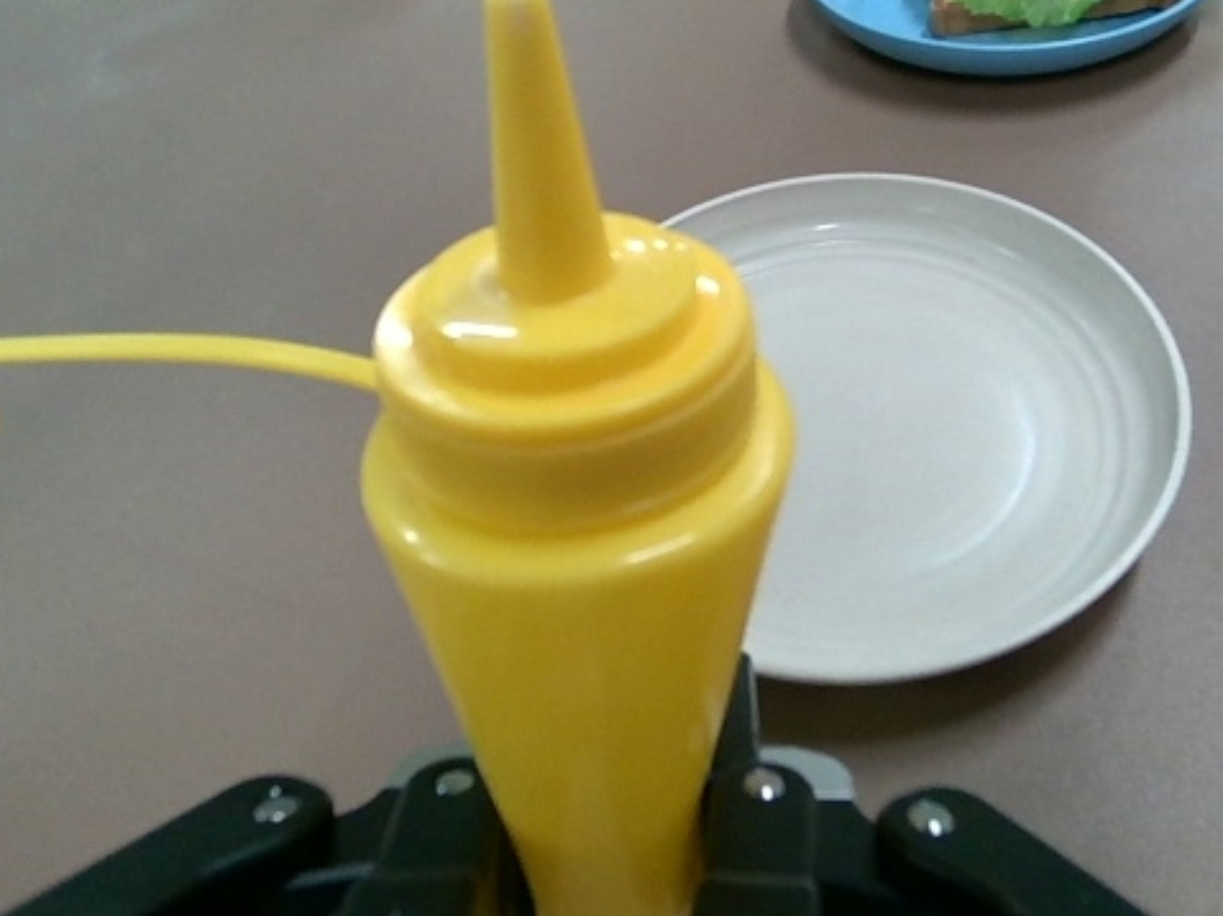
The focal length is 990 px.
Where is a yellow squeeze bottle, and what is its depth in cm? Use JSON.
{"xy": [576, 461], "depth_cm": 7.8}
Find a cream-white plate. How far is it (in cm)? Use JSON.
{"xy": [986, 379], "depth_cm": 32.3}
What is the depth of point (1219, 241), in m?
0.360
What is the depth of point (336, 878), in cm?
10.7
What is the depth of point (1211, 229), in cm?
36.5
